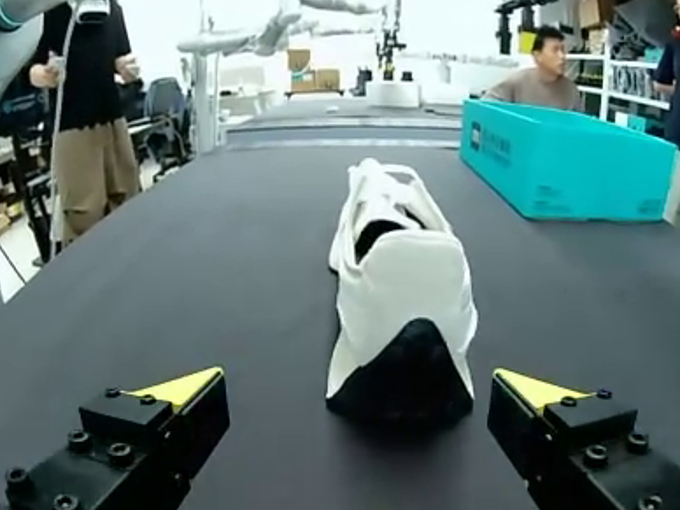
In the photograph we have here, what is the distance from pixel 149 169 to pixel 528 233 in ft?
13.752

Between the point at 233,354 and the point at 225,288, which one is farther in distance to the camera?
the point at 225,288

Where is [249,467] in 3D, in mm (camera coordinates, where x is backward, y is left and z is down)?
(-178, 52, 119)

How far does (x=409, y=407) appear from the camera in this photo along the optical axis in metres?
0.193

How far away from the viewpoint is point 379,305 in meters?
0.179

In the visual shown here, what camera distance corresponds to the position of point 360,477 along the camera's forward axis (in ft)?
0.564

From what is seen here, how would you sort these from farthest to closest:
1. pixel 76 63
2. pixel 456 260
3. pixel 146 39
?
1. pixel 146 39
2. pixel 76 63
3. pixel 456 260

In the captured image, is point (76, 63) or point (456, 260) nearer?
point (456, 260)

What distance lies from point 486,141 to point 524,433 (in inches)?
24.92

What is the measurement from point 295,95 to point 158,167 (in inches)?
72.80

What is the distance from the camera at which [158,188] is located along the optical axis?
2.156 ft

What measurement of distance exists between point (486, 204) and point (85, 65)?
5.119 feet

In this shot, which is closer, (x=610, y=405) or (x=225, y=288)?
(x=610, y=405)

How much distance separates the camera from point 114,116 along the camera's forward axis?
1.347 metres

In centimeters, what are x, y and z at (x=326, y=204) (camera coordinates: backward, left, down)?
(-53.8, 1.9, -7.4)

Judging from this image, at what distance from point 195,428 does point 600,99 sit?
4.750m

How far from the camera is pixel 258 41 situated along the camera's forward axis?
162.8 centimetres

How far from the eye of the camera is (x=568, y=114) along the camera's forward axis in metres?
0.717

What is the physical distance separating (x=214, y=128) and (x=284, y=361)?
218.2 cm

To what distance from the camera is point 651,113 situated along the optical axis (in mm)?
2544

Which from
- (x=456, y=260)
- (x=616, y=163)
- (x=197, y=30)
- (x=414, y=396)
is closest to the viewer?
(x=456, y=260)

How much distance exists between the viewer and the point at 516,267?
0.359 metres

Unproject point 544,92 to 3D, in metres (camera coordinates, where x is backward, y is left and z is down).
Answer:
(-1.624, -1.092, -0.876)
